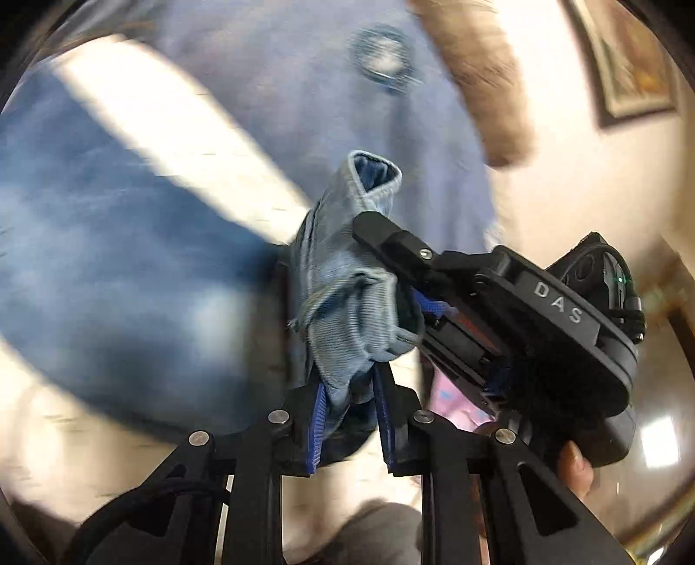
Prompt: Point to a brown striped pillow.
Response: column 482, row 87

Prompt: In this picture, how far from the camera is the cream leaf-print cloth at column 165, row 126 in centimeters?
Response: 21.0 centimetres.

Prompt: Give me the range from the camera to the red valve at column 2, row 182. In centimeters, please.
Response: No red valve in this image.

